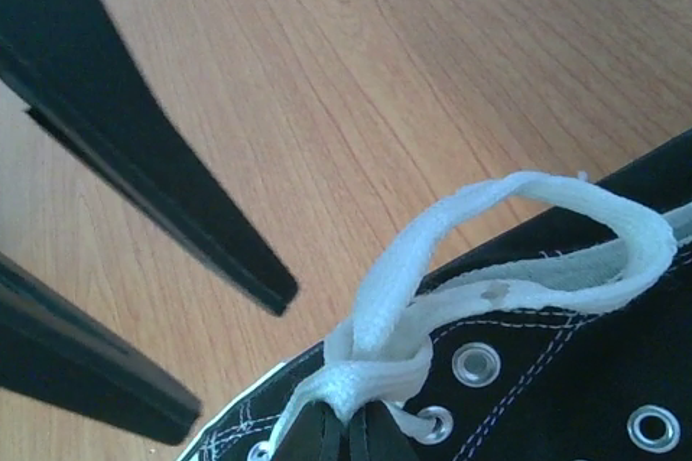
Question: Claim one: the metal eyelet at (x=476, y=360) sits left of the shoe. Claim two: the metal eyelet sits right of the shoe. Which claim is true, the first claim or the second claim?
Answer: the first claim

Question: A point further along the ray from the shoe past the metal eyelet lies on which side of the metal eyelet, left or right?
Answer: left

